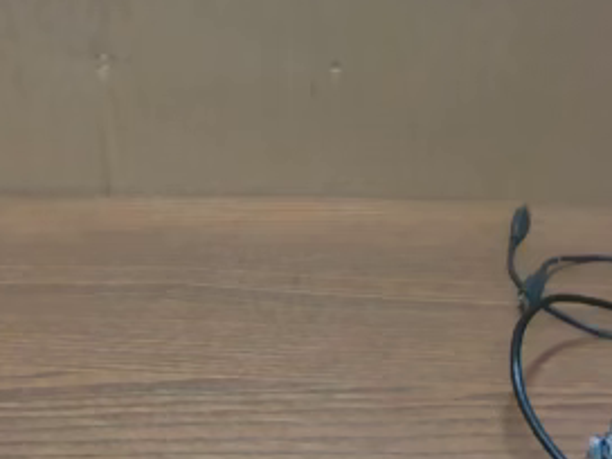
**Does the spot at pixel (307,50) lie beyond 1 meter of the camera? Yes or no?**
No

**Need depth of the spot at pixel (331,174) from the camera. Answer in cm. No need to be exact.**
Somewhere near 63 centimeters.

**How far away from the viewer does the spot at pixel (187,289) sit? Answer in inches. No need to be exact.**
Its depth is about 20 inches.

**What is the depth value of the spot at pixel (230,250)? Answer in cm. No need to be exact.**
About 55 centimeters.

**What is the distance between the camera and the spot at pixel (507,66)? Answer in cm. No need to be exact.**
It's roughly 59 centimeters from the lens.

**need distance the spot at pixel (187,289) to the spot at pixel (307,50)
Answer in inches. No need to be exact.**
It comes to 9 inches.

